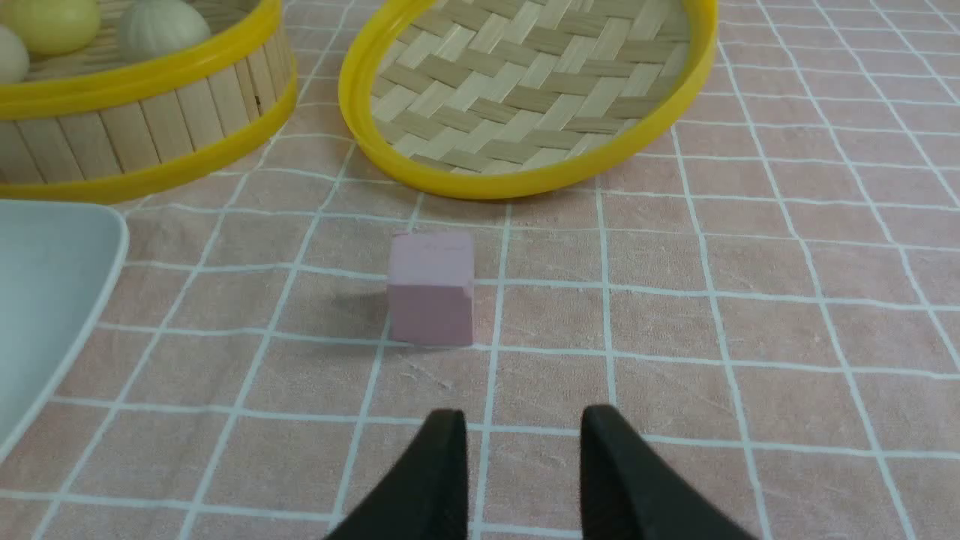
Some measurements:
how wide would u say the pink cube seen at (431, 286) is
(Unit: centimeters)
3.4
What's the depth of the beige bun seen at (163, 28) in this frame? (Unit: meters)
0.375
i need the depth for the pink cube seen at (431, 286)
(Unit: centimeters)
26.2
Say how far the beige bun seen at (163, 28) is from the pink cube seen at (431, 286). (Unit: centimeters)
24.0
